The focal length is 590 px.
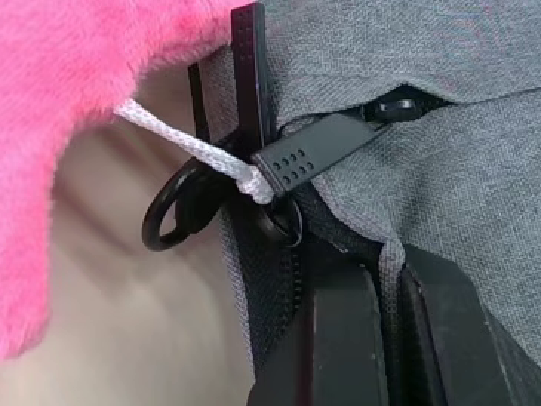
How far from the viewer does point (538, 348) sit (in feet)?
0.290

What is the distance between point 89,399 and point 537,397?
0.083 meters

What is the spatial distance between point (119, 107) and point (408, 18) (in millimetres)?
55

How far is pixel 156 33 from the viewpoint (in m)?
0.094

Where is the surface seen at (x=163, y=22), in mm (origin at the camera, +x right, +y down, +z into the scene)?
(-16, -28, 94)

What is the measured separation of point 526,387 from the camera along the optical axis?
61 mm

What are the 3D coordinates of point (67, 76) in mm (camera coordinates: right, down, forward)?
(-27, -17, 84)

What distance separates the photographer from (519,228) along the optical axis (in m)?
0.096

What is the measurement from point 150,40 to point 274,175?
1.12 inches

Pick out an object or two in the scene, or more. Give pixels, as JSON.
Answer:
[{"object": "white cord", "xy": [183, 142]}]

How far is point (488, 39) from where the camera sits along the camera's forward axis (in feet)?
0.364

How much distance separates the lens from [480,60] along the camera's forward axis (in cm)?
10.9

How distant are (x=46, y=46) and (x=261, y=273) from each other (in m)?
0.045

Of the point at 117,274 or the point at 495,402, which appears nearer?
the point at 495,402

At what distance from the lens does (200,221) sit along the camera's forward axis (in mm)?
105

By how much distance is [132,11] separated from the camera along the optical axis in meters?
0.091

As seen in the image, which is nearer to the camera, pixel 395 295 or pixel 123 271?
pixel 395 295

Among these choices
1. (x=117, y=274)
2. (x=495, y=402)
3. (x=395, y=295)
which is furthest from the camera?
(x=117, y=274)
